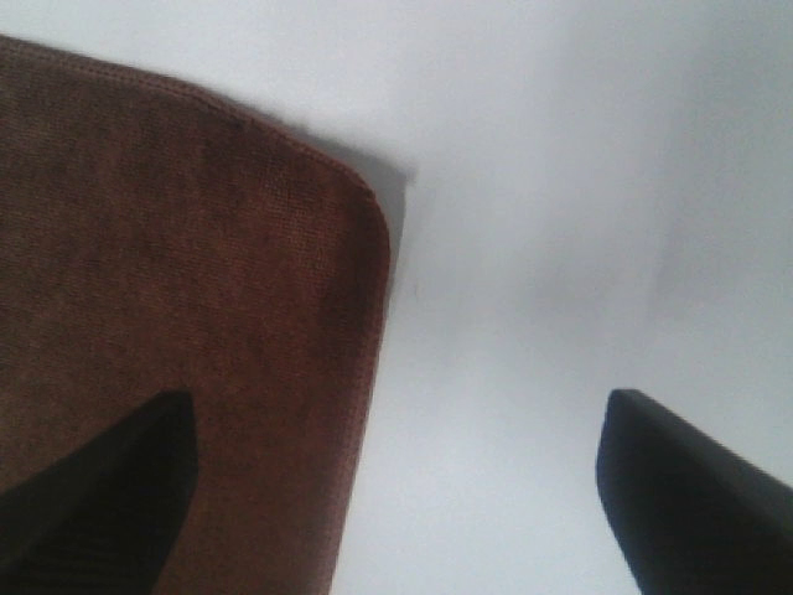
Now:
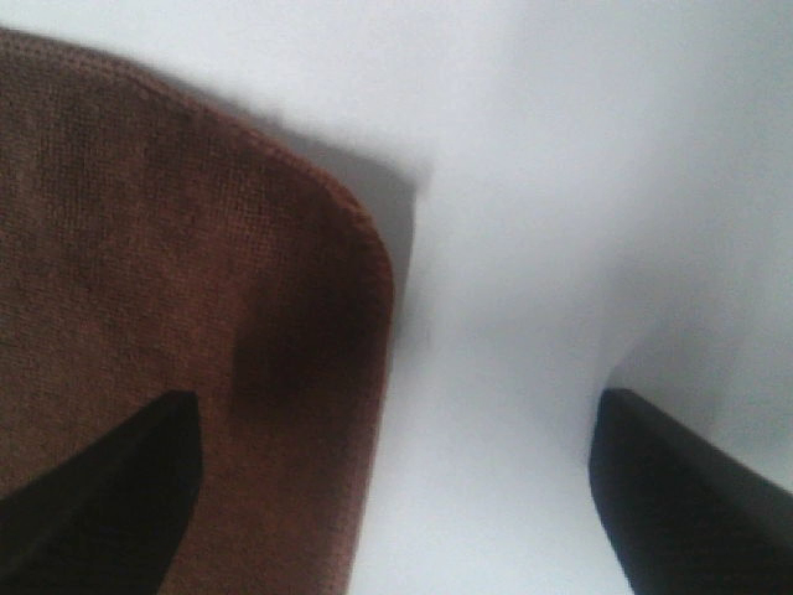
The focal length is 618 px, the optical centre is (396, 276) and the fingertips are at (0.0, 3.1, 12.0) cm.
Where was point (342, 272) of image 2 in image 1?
[353, 239]
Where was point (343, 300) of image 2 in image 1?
[353, 260]
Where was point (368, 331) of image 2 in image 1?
[369, 287]
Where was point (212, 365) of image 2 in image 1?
[247, 317]
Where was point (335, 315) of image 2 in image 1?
[346, 272]
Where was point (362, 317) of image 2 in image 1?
[364, 275]
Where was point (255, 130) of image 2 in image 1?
[289, 135]
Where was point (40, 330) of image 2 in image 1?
[108, 292]
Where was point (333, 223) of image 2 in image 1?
[345, 203]
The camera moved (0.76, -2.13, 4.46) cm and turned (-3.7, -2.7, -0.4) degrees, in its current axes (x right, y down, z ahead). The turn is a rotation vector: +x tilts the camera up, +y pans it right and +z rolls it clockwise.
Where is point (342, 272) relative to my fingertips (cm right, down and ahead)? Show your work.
Match in image 1: (353, 239)
Lens distortion: small
Without the rotation = (353, 239) rotated by (3.7, 2.7, 0.4) degrees = (382, 199)
Parallax in y = 199 - 272 = -73 px
Pixels from centre = 199 - 276 = -77 px
Depth = (focal length · move down - pixels from centre · move ahead) / parallax = (618 · (-2.13) - (-77) · 4.46) / (-73) = (-1316.34 - (-343.42)) / (-73) = -972.92 / (-73) = 13.3 cm
Right of the camera = (x - centre x) · depth / focal length = (342 - 396) · 13.3 / 618 = -1.2 cm
Down from the camera = (y - centre y) · depth / focal length = (272 - 276) · 13.3 / 618 = -0.1 cm
Offset = (right, down, depth) - fingertips = (-1.2, -0.1, 13.3) - (0.0, 3.1, 12.0) = (-1.2, -3.2, 1.3) cm
Would the fingertips close on that exact spot? no
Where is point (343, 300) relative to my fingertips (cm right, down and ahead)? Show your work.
Match in image 1: (353, 260)
Lens distortion: small
Without the rotation = (353, 260) rotated by (3.7, 2.7, 0.4) degrees = (382, 220)
Parallax in y = 220 - 300 = -80 px
Pixels from centre = 220 - 276 = -56 px
Depth = (focal length · move down - pixels from centre · move ahead) / parallax = (618 · (-2.13) - (-56) · 4.46) / (-80) = (-1316.34 - (-249.76)) / (-80) = -1066.58 / (-80) = 13.3 cm
Right of the camera = (x - centre x) · depth / focal length = (343 - 396) · 13.3 / 618 = -1.1 cm
Down from the camera = (y - centre y) · depth / focal length = (300 - 276) · 13.3 / 618 = 0.5 cm
Offset = (right, down, depth) - fingertips = (-1.1, 0.5, 13.3) - (0.0, 3.1, 12.0) = (-1.1, -2.6, 1.3) cm
Would the fingertips close on that exact spot? no
